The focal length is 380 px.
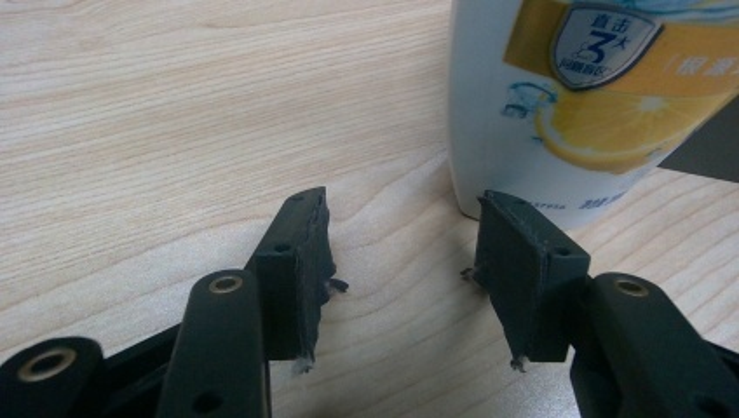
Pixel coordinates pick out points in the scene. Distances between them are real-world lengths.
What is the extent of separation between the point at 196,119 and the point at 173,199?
33 millimetres

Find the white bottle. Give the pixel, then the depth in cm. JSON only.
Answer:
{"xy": [576, 105], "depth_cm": 7.0}

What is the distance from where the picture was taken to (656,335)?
2.11 inches

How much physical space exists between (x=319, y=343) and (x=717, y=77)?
0.318 feet

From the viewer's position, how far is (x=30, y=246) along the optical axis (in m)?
0.109

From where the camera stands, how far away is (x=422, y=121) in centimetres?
13.6

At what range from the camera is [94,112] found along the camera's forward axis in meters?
0.135

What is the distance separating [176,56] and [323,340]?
127mm

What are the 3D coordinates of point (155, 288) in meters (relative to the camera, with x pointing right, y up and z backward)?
(-0.059, -0.022, -0.104)

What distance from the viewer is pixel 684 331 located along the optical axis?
0.054 meters

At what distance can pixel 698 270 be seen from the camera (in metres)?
0.108

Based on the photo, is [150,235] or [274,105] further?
[274,105]

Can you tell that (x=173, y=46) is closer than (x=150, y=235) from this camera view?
No

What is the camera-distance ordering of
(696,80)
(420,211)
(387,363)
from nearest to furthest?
1. (696,80)
2. (387,363)
3. (420,211)

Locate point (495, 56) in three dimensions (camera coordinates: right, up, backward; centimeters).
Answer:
(2.4, 2.8, -6.9)

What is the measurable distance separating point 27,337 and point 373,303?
0.090 meters

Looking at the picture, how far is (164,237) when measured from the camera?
11.1 cm

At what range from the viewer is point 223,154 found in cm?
12.7
